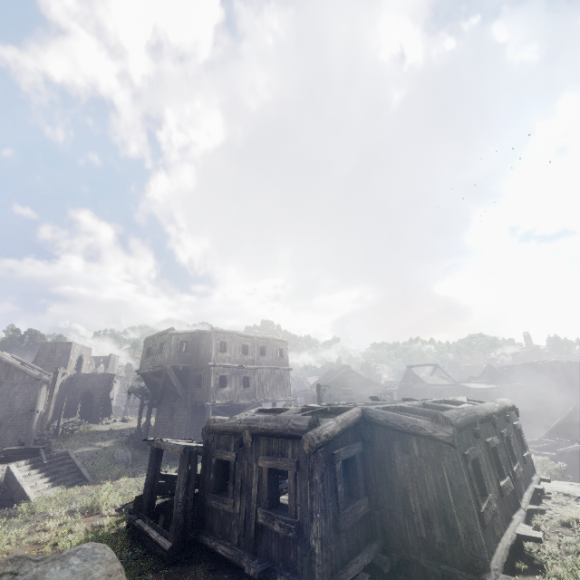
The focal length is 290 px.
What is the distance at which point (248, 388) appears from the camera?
2452 cm

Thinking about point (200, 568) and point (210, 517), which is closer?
point (200, 568)

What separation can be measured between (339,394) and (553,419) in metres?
37.2

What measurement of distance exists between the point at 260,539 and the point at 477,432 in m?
6.27

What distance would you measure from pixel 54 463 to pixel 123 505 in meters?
7.59

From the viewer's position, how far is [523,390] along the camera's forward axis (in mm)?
44625

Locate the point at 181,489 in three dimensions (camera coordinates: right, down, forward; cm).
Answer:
(-324, 598, 868)

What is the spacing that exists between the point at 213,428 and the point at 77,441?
2765 centimetres

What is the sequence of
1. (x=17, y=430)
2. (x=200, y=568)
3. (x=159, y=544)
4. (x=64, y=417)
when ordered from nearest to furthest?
(x=200, y=568) → (x=159, y=544) → (x=17, y=430) → (x=64, y=417)

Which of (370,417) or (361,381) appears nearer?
(370,417)

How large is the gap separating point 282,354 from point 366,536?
2222 cm

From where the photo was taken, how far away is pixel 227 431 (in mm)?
8773

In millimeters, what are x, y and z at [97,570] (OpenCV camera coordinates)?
(-2781, 4050, 4188)

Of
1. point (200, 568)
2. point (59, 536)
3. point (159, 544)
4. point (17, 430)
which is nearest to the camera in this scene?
point (200, 568)

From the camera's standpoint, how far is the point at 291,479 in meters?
6.75

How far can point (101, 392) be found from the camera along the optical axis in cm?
4197

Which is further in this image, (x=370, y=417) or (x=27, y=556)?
(x=370, y=417)

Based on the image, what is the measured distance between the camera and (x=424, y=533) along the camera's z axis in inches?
260

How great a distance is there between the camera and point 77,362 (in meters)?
46.8

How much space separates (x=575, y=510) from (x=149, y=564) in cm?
1377

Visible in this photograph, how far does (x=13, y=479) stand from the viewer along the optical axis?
1326 centimetres

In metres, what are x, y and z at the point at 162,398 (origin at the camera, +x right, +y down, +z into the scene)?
(-11.21, 9.53, 25.53)

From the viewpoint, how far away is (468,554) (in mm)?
6020
